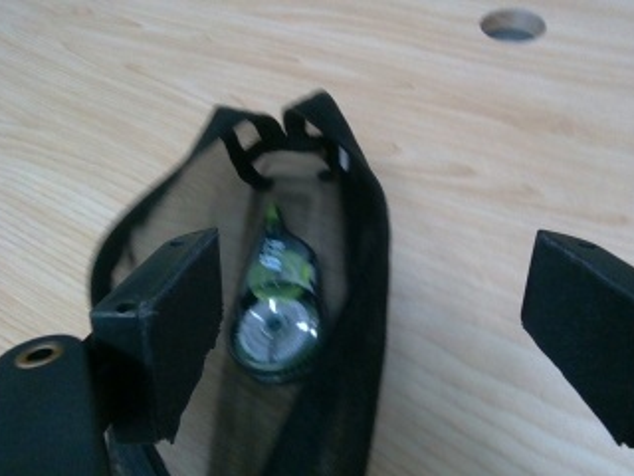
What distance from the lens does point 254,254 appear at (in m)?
0.233

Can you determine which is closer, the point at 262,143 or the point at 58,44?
the point at 262,143

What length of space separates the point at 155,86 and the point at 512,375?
330 mm

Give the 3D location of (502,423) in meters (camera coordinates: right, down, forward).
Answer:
(0.078, 0.078, 0.179)

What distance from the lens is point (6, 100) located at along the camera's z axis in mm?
370

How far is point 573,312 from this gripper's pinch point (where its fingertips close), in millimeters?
49

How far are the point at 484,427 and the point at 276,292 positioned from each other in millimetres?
111

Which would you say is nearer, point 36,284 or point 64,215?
point 36,284

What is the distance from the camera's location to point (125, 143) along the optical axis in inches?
12.46

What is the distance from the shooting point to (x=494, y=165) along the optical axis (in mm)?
258

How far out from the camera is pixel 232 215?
258 millimetres

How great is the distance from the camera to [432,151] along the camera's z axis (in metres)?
0.271

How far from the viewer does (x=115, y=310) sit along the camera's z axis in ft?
0.222

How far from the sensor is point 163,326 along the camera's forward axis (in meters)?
0.072

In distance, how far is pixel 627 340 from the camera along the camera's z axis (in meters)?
0.070

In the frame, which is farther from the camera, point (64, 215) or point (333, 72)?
point (333, 72)

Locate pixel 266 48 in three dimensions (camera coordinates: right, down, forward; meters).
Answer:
(-0.042, -0.160, 0.364)

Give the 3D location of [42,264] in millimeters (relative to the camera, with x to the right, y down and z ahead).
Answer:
(-164, 16, 262)

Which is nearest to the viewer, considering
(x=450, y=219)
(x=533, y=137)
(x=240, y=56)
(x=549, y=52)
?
(x=450, y=219)

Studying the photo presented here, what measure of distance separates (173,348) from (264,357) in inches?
5.14

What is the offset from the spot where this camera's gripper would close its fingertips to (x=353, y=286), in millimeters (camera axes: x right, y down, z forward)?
(6, 18, 106)

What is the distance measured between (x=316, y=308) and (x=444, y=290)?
0.066m

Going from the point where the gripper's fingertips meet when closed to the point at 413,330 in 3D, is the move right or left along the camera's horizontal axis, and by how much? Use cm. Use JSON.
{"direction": "right", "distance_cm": 3.4}

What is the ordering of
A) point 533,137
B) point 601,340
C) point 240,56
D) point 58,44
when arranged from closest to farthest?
point 601,340, point 533,137, point 240,56, point 58,44

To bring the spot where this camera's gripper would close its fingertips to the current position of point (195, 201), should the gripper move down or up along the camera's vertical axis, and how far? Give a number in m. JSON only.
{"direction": "up", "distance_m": 0.029}

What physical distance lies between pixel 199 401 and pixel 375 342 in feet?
0.286

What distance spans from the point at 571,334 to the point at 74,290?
0.820ft
